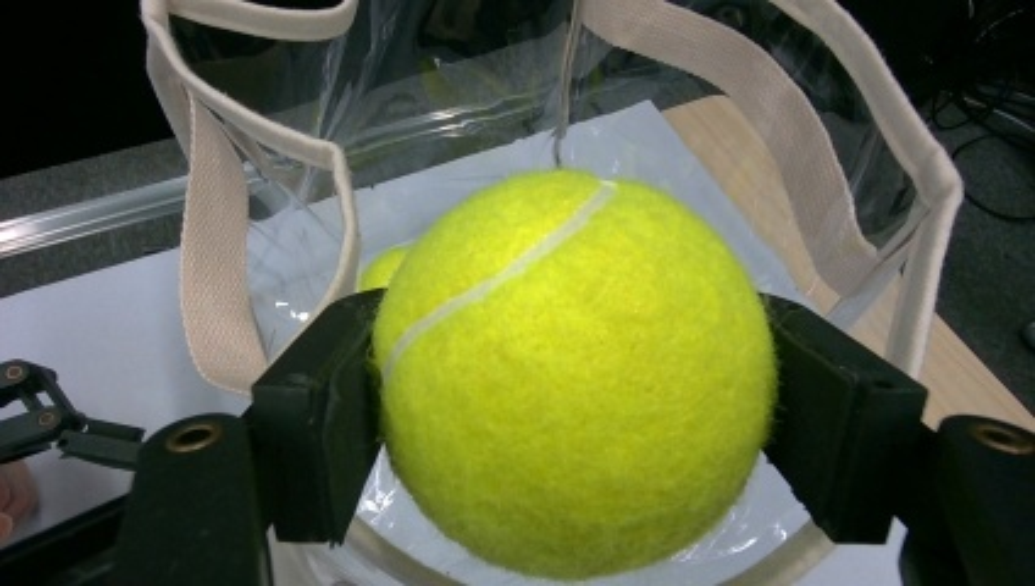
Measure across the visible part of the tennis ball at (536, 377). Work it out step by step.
Physical size ≈ 5.9 cm
Edges: (381, 400), (773, 344)
Size in the image = √((773 − 381)² + (400 − 344)²) = 396 px
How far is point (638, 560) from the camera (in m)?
0.07
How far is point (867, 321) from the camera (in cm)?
37.7
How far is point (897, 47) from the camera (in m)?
1.29
